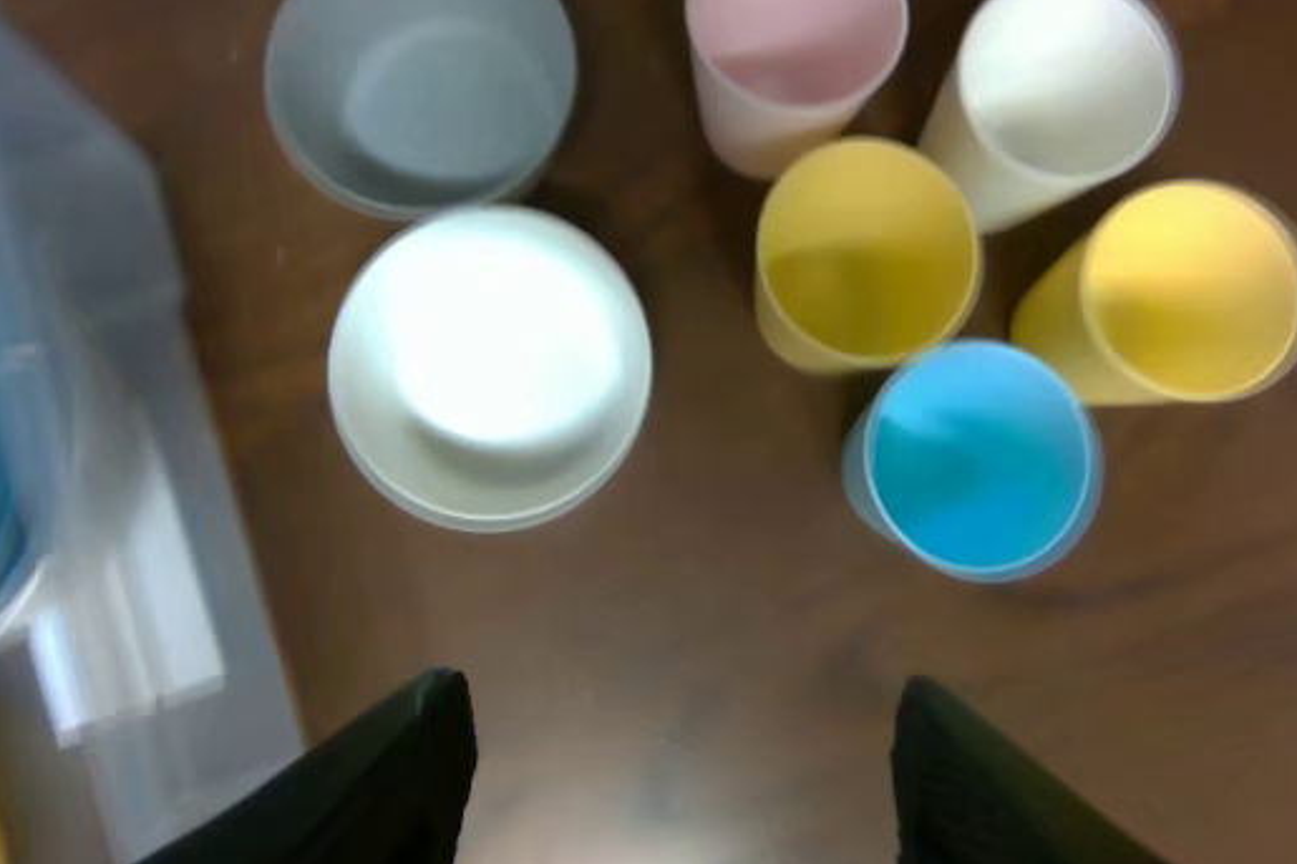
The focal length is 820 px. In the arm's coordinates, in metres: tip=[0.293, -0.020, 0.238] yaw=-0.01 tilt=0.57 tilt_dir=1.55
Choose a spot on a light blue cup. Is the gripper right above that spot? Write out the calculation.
Light blue cup: pixel (973, 467)
Going straight down, the gripper lands at: (668, 605)
Error right in the image ≈ 0.126 m
Error up in the image ≈ 0.058 m
Image right, in the arm's axes = (cos(yaw), sin(yaw)) = (cos(-0.01), sin(-0.01)) = (1.000, -0.010)
Image up, in the arm's axes = (-sin(yaw), cos(yaw)) = (0.010, 1.000)
Move = error right · image right + error up · image up = 0.126 · (1.000, -0.010) + 0.058 · (0.010, 1.000) = (0.127, 0.057) m
Goal = tip + move = (0.293, -0.020) + (0.127, 0.057) = (0.420, 0.037) m
Distance to move = √(0.127² + 0.057²) = 0.139 m
Lined up (within 0.02 m)? 0.139 ≥ 0.02, so no
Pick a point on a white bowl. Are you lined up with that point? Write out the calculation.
White bowl: pixel (492, 343)
Going straight down, the gripper lands at: (668, 605)
Error right in the image ≈ -0.076 m
Error up in the image ≈ 0.108 m
Image right, in the arm's axes = (cos(yaw), sin(yaw)) = (cos(-0.01), sin(-0.01)) = (1.000, -0.010)
Image up, in the arm's axes = (-sin(yaw), cos(yaw)) = (0.010, 1.000)
Move = error right · image right + error up · image up = -0.076 · (1.000, -0.010) + 0.108 · (0.010, 1.000) = (-0.075, 0.109) m
Goal = tip + move = (0.293, -0.020) + (-0.075, 0.109) = (0.218, 0.089) m
Distance to move = √((-0.075)² + 0.109²) = 0.132 m
Lined up (within 0.02 m)? 0.132 ≥ 0.02, so no
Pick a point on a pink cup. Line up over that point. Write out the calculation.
Pink cup: pixel (794, 49)
Going straight down, the gripper lands at: (668, 605)
Error right in the image ≈ 0.052 m
Error up in the image ≈ 0.236 m
Image right, in the arm's axes = (cos(yaw), sin(yaw)) = (cos(-0.01), sin(-0.01)) = (1.000, -0.010)
Image up, in the arm's axes = (-sin(yaw), cos(yaw)) = (0.010, 1.000)
Move = error right · image right + error up · image up = 0.052 · (1.000, -0.010) + 0.236 · (0.010, 1.000) = (0.054, 0.235) m
Goal = tip + move = (0.293, -0.020) + (0.054, 0.235) = (0.347, 0.215) m
Distance to move = √(0.054² + 0.235²) = 0.241 m
Lined up before moving (within 0.02 m)? 0.241 ≥ 0.02, so no
